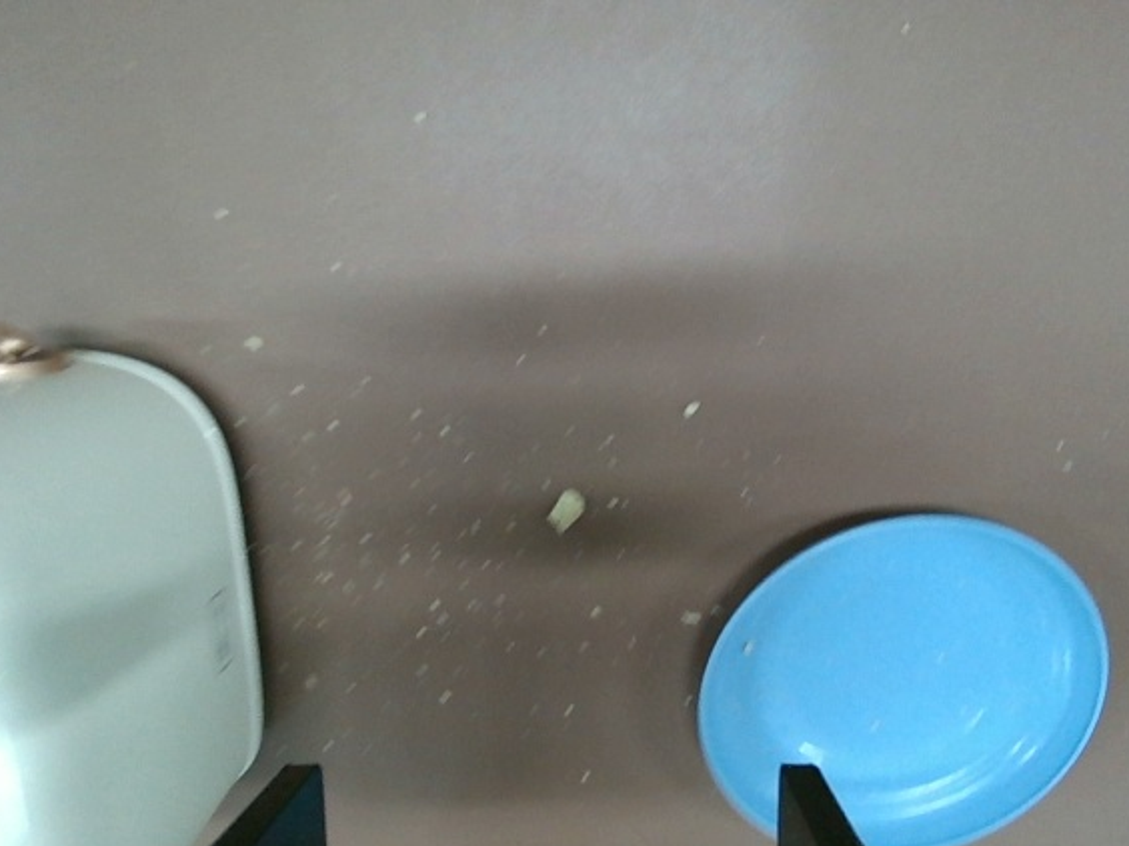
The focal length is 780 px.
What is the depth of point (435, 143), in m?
0.32
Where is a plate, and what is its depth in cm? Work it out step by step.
Location: (919, 659)
Edges: (716, 649), (1098, 714)
Size in the image = √((1098 − 716)² + (714 − 649)²) = 387 px
Actual size ≈ 19.3 cm
Distance from the camera = focal length × actual size / size in the image = 780 × 19.3 / 387 = 38.9 cm
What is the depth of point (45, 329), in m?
0.34
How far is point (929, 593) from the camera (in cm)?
37.8
